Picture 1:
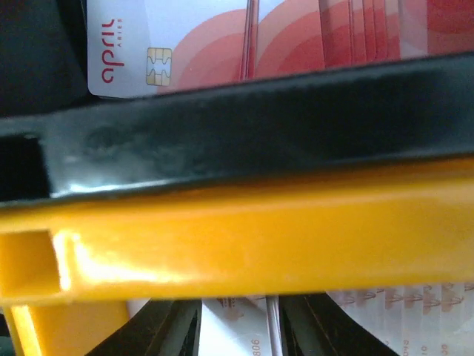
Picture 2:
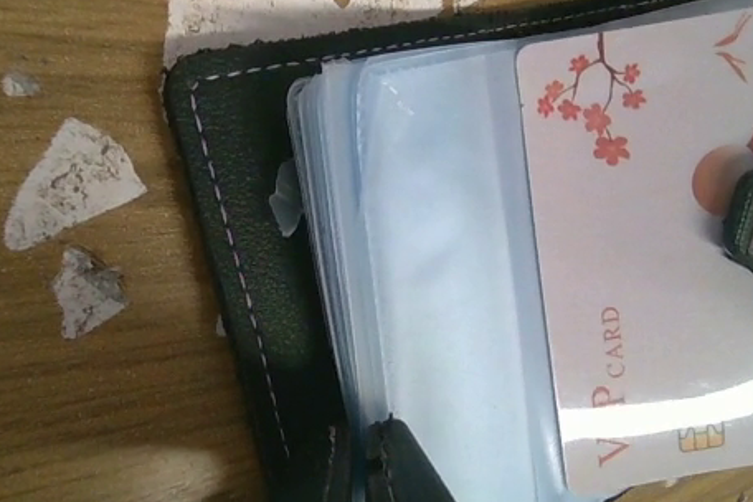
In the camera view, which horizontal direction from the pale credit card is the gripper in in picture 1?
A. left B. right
B.
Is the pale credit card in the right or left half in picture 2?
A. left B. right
B.
